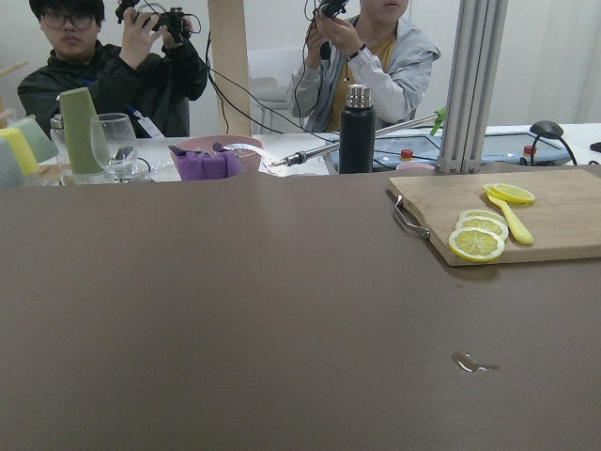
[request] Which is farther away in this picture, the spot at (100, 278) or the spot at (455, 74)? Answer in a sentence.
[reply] Comparing how far the spot at (100, 278) and the spot at (455, 74) are from the camera, the farther is the spot at (455, 74).
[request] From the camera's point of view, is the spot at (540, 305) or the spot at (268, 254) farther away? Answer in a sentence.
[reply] Of the spot at (268, 254) and the spot at (540, 305), the more distant from the viewpoint is the spot at (268, 254).
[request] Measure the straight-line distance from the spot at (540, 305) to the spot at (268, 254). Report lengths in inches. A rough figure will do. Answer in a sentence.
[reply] In the real scene, the spot at (540, 305) and the spot at (268, 254) are separated by 11 inches, point to point.
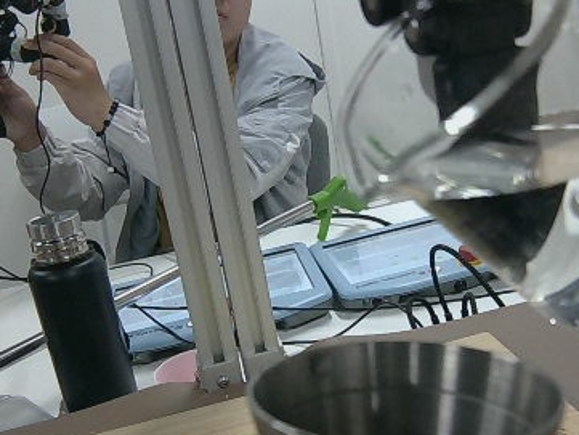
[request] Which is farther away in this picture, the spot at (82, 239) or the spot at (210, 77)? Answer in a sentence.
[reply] Comparing how far the spot at (82, 239) and the spot at (210, 77) are from the camera, the farther is the spot at (82, 239).
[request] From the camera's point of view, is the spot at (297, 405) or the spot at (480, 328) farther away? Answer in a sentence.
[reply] Of the spot at (480, 328) and the spot at (297, 405), the more distant from the viewpoint is the spot at (480, 328).
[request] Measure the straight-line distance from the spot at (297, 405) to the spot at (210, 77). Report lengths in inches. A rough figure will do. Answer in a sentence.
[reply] In the real scene, the spot at (297, 405) and the spot at (210, 77) are separated by 15 inches, point to point.
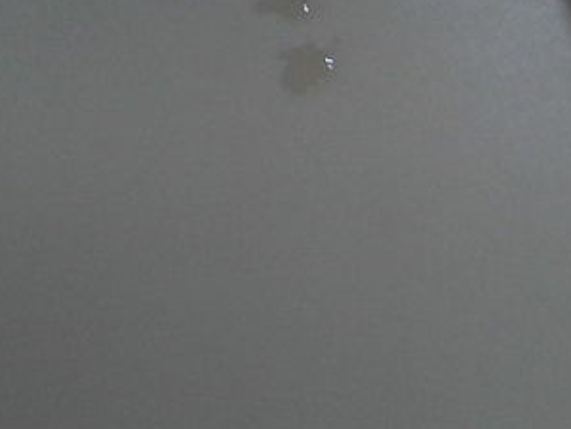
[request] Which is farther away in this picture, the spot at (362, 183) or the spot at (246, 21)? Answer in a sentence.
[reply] Comparing how far the spot at (362, 183) and the spot at (246, 21) are from the camera, the farther is the spot at (246, 21).
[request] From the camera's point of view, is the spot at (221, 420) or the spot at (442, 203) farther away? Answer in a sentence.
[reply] Of the spot at (442, 203) and the spot at (221, 420), the more distant from the viewpoint is the spot at (442, 203).
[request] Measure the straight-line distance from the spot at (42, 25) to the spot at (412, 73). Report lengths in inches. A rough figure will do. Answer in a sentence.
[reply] In the real scene, the spot at (42, 25) and the spot at (412, 73) are separated by 5 inches, point to point.
